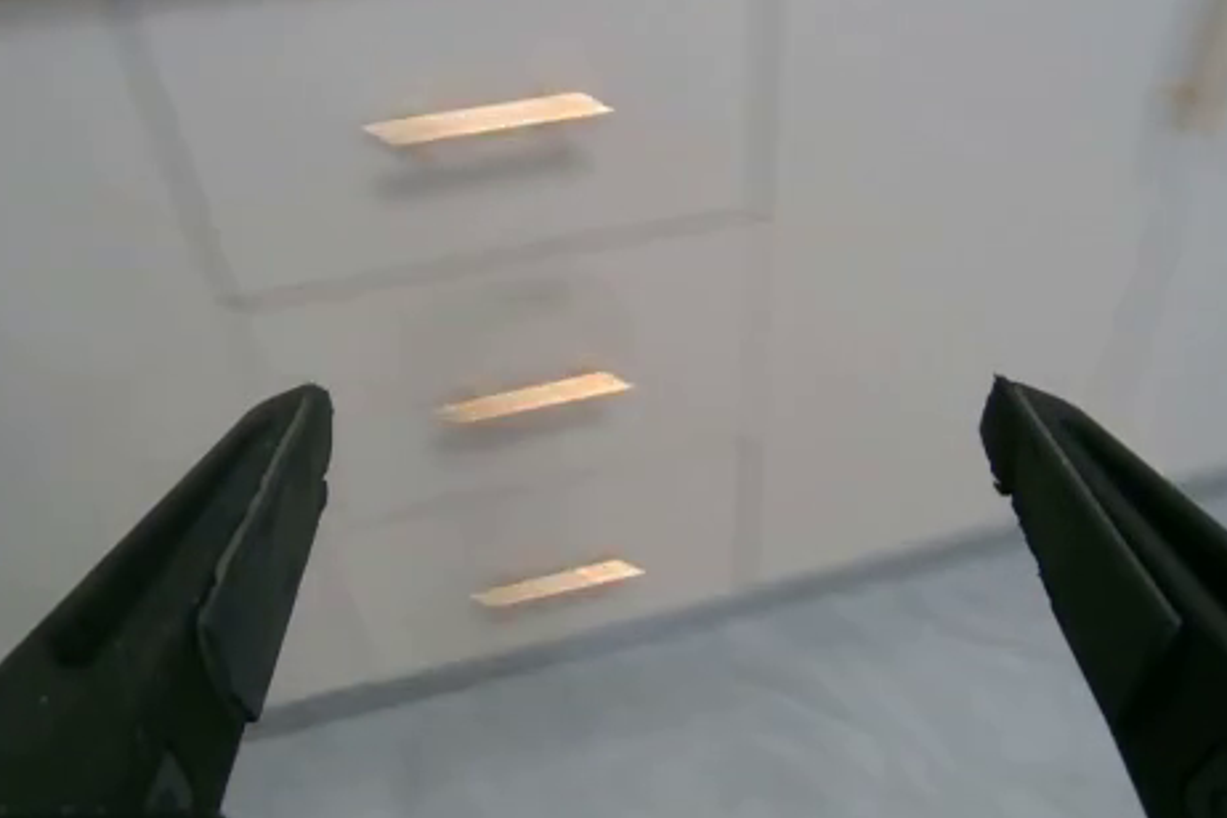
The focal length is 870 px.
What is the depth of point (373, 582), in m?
0.811
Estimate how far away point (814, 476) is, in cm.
88.9
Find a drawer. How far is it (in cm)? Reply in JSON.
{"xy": [312, 46], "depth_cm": 52.1}
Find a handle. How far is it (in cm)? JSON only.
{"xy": [569, 107], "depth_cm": 58.0}
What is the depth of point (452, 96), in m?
0.562
